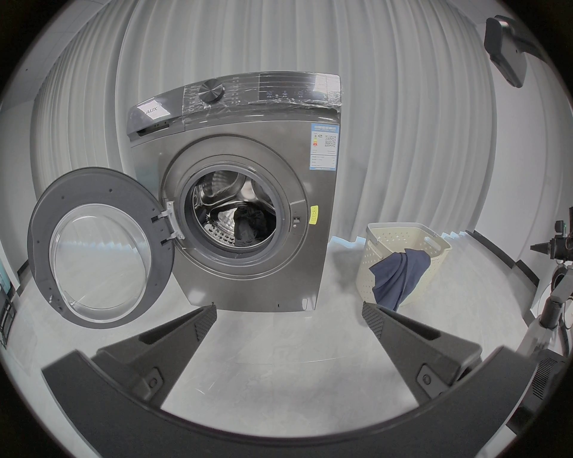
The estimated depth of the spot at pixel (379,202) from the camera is 38.5 inches.
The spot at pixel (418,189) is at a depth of 37.7 inches.
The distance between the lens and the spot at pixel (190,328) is 2.6 inches.
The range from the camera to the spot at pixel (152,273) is 14.6 inches.
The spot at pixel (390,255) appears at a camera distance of 18.2 inches.
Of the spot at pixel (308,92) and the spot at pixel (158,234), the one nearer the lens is the spot at pixel (308,92).
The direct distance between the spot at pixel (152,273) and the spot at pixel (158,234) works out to 4.9 inches.
